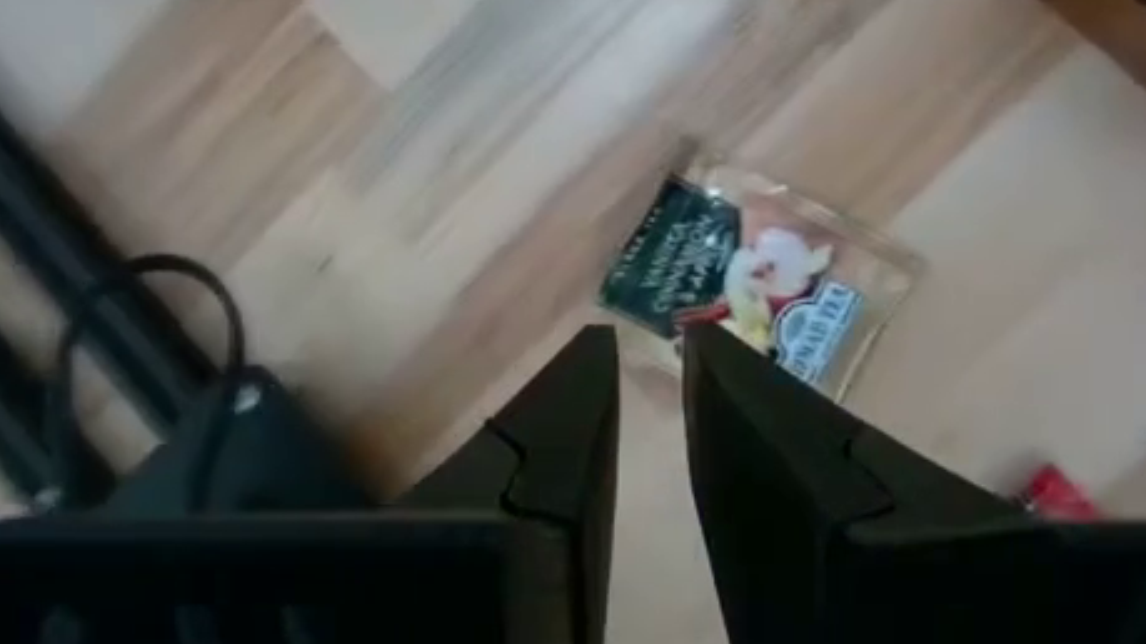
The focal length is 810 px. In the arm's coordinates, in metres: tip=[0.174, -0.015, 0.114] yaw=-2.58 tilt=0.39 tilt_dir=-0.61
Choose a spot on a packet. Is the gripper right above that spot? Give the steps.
Packet: at (742, 260)
Going straight down, the gripper lands at: (685, 293)
Error right in the image ≈ 0.016 m
Error up in the image ≈ 0.010 m
Image right, in the arm's axes = (cos(yaw), sin(yaw)) = (cos(-2.58), sin(-2.58)) = (-0.846, -0.533)
Image up, in the arm's axes = (-sin(yaw), cos(yaw)) = (0.533, -0.846)
Move = error right · image right + error up · image up = 0.016 · (-0.846, -0.533) + 0.010 · (0.533, -0.846) = (-0.008, -0.017) m
Target = tip + move = (0.174, -0.015) + (-0.008, -0.017) = (0.166, -0.032) m
Length of the move = √((-0.008)² + (-0.017)²) = 0.019 m
Lined up (within 0.02 m)? 0.019 < 0.02, so yes
